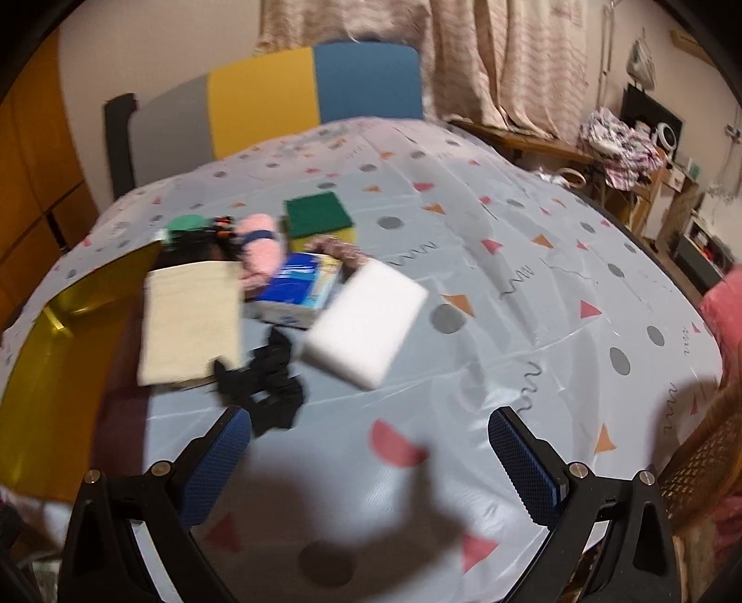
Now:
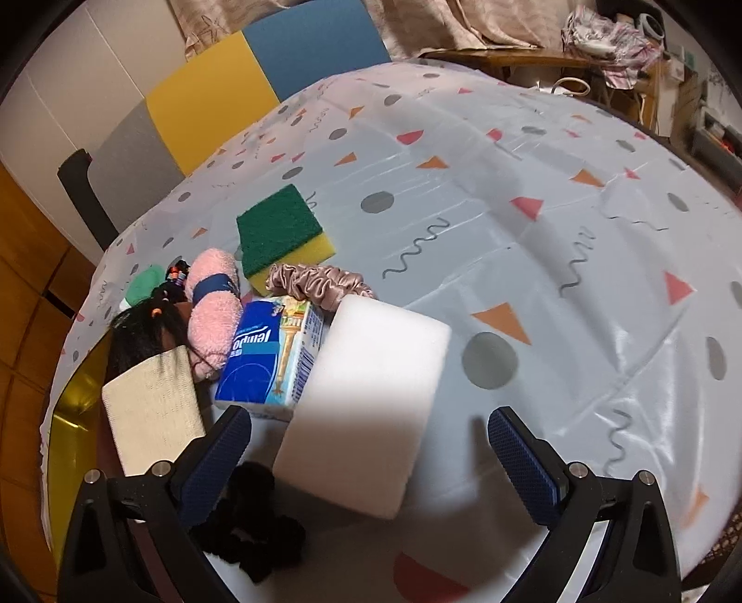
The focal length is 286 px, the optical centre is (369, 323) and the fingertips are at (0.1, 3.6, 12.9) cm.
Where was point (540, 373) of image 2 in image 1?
[478, 333]
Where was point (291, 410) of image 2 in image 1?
[317, 312]
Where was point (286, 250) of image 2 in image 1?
[324, 230]
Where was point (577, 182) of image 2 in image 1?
[534, 242]
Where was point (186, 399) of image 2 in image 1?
[234, 295]
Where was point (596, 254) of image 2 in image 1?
[531, 281]
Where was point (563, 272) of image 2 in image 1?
[504, 285]
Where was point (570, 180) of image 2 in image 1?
[529, 240]
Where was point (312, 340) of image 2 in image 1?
[338, 280]
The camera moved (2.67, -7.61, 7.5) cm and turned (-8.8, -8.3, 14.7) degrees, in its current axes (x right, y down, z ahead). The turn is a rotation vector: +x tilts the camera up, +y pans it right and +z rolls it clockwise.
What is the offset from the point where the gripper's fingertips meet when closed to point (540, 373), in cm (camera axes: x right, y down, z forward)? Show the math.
Same point in image 1: (478, 333)
Lens distortion: too large to triangulate
Depth by eye ≈ 12.4 cm
Right of the camera ≈ 8.6 cm
Down from the camera ≈ 2.5 cm
Offset = (right, down, depth) - fingertips = (8.6, 2.5, 12.4) - (0.1, 3.6, 12.9) = (8.5, -1.1, -0.5) cm
Would closing now pinch that exact spot? no
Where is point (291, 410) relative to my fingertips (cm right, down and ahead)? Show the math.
Same point in image 1: (317, 312)
Lens distortion: small
Corrected for the turn = (317, 312) rotated by (8.8, 8.3, -14.7) degrees = (351, 277)
Parallax in y = 277 - 410 = -133 px
Pixels from centre = 277 - 323 = -46 px
Depth = (focal length × move down - pixels from centre × move ahead) / parallax = (286 × (-7.61) - (-46) × 7.5) / (-133) = (-2176.46 - (-345)) / (-133) = -1831.46 / (-133) = 13.8 cm
Right of the camera ≈ -3.9 cm
Down from the camera ≈ 4.4 cm
Offset = (right, down, depth) - fingertips = (-3.9, 4.4, 13.8) - (0.1, 3.6, 12.9) = (-4.0, 0.8, 0.9) cm
Would closing now pinch that exact spot? maybe
